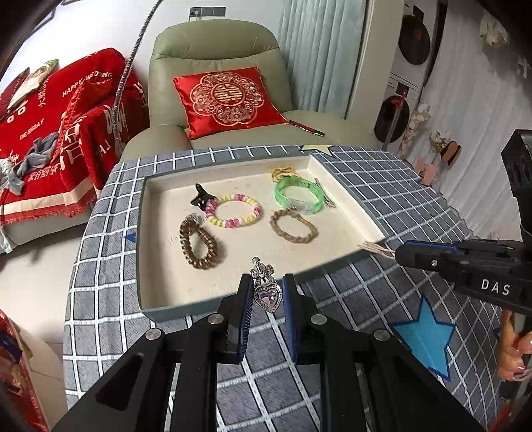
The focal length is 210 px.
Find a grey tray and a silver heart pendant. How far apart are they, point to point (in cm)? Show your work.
Grey tray: at (146, 309), depth ≈ 14.2 cm
Silver heart pendant: at (268, 294), depth ≈ 12.4 cm
Offset across the image ≈ 10.7 cm
Depth offset = 14.2 - 12.4 = 1.8 cm
Distance = sqrt(offset across the image^2 + depth offset^2) = sqrt(10.7^2 + 1.8^2) = 10.9 cm
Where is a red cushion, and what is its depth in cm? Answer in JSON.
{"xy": [226, 100], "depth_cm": 69.8}
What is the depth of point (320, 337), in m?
0.070
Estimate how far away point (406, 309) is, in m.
0.197
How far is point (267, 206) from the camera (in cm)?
28.8
